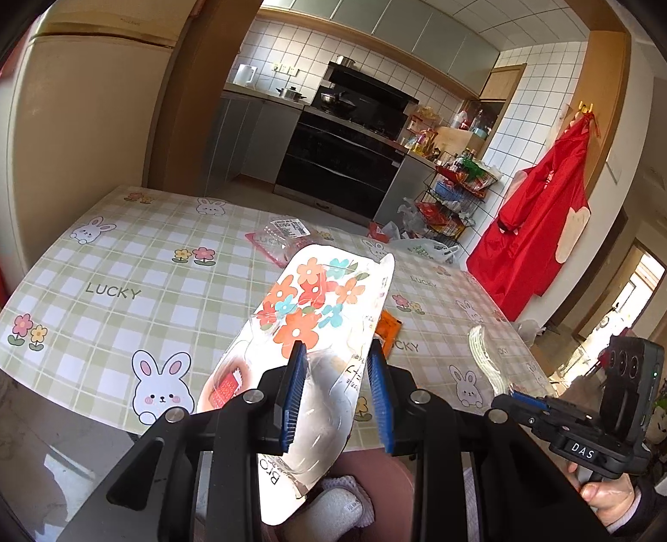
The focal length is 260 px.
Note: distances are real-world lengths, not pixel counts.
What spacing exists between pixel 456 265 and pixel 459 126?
1.338 m

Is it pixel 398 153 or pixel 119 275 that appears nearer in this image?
pixel 119 275

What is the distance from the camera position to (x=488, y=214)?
147.9 cm

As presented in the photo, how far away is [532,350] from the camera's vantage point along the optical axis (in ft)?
3.645

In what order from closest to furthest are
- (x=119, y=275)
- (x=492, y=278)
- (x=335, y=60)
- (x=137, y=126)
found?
(x=119, y=275) < (x=137, y=126) < (x=492, y=278) < (x=335, y=60)

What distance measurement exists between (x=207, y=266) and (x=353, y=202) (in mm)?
1946

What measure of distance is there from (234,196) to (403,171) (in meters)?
1.342

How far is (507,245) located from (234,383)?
47.41 inches

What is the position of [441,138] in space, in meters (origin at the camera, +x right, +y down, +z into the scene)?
(1.002, -1.244, 2.110)

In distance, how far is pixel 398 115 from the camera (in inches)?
85.03

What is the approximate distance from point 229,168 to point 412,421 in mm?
1929

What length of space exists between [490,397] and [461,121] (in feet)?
7.518

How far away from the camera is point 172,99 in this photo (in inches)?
21.58

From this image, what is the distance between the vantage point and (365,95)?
6.735 feet

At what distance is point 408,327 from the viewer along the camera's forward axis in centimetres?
48.9

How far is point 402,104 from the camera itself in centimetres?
210.1

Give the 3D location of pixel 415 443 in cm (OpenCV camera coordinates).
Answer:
(2.4, 5.0, 6.2)

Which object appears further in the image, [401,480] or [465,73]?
[465,73]

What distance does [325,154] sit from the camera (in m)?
1.986

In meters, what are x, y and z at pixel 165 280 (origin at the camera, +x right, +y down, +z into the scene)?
(-0.252, 0.013, 0.338)

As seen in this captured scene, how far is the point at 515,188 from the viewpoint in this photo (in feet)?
3.238

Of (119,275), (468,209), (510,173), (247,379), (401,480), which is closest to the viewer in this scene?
(247,379)

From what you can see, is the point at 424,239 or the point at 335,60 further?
the point at 335,60
